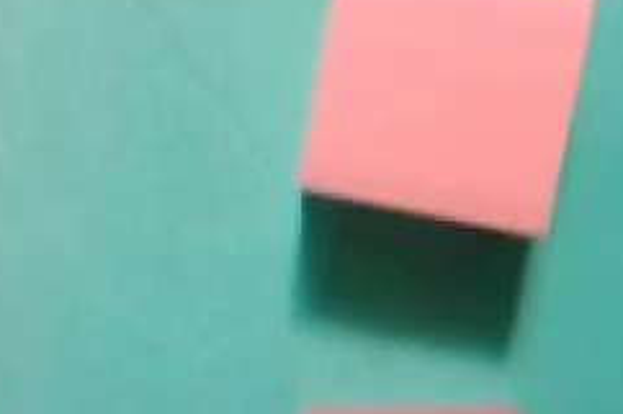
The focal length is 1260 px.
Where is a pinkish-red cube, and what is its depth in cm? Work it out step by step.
Location: (454, 52)
Edge pixels: (322, 60), (572, 110)
Apparent size = sqrt((572 - 322)^2 + (110 - 60)^2) = 255 px
True size ≈ 2.9 cm
Distance = focal length * true size / apparent size = 1260 * 2.9 / 255 = 14.3 cm
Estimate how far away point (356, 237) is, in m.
0.17
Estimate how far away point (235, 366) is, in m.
0.17
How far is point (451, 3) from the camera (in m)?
0.14
